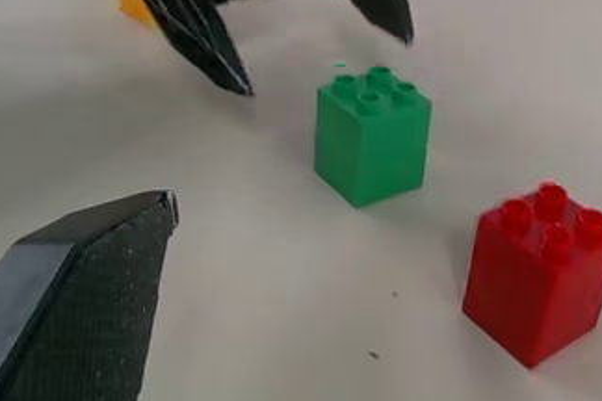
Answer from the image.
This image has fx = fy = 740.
**If the red cube at pixel [547, 253] is tapped gently on its left side as the camera sees it, so it shifts a bit, are the green cube at pixel [374, 117] and the red cube at pixel [547, 253] closer together or further apart afterwards?**
further apart

**If the red cube at pixel [547, 253] were pushed straight away from the green cube at pixel [374, 117], which way would it move from the camera's view, right or left?**
right

